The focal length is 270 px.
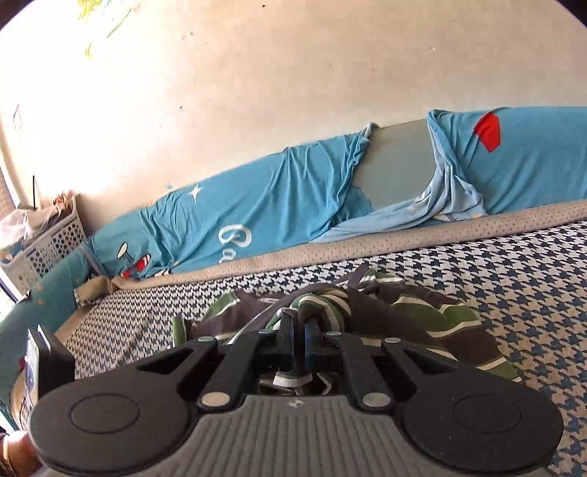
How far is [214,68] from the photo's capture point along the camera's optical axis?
44.8 centimetres

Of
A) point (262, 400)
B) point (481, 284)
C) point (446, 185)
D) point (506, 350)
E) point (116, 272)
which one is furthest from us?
point (116, 272)

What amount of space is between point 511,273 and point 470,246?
0.08m

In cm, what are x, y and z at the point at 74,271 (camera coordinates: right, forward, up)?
(-67.7, 64.0, -5.0)

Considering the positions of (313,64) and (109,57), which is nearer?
(313,64)

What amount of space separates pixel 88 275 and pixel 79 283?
0.04 meters

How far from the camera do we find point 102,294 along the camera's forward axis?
675 millimetres

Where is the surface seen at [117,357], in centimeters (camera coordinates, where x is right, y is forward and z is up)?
(-32.7, 40.1, -18.9)

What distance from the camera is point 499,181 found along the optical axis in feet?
1.05

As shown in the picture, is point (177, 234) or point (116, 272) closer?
point (177, 234)

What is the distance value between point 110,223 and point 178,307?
0.43m

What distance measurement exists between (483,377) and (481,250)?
323mm

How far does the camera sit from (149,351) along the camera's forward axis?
1.333 feet

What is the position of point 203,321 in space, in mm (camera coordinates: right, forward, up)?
(-142, 400, -103)

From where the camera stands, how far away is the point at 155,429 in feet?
0.14

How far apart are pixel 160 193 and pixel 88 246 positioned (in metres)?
0.35

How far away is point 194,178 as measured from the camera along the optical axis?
0.59 meters

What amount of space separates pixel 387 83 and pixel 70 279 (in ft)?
3.11

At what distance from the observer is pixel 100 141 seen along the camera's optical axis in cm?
61.5

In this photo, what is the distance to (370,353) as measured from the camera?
0.270 ft

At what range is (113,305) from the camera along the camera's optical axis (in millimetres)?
595

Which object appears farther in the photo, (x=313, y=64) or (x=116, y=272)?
(x=116, y=272)

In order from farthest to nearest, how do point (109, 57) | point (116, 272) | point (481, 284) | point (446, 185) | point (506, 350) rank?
point (116, 272) > point (109, 57) > point (446, 185) > point (481, 284) > point (506, 350)
